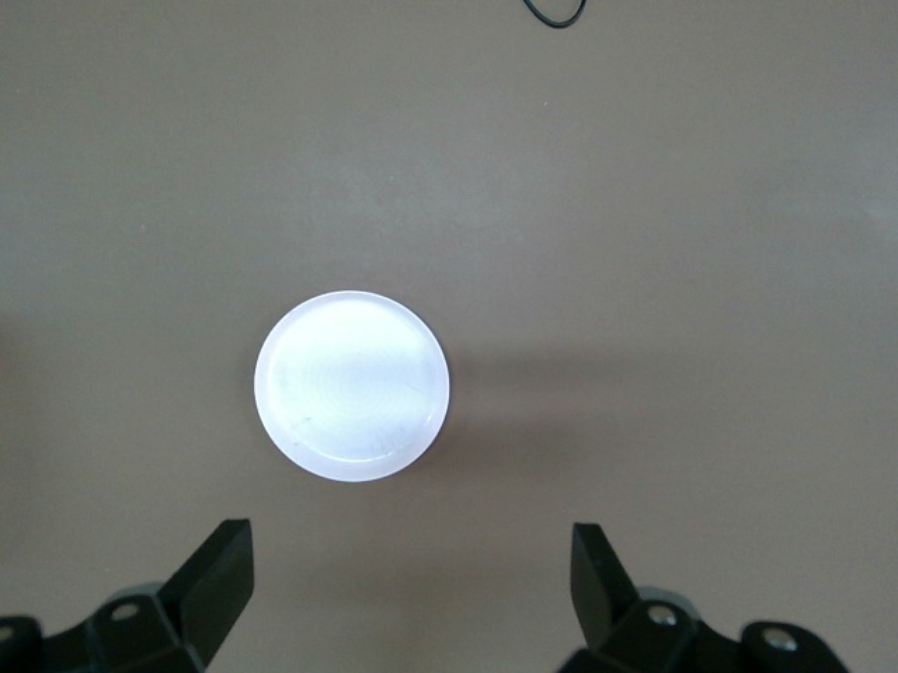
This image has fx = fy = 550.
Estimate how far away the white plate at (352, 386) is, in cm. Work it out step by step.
True span: about 18.6 cm
Opposite edges: (254, 386), (449, 386)
Span in pixels = 449 - 254 = 195 px
Depth = focal length * true span / span in pixels = 550 * 18.6 / 195 = 52.5 cm
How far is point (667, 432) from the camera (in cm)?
54.1
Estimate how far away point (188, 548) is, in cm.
54.6
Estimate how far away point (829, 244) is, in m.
0.525
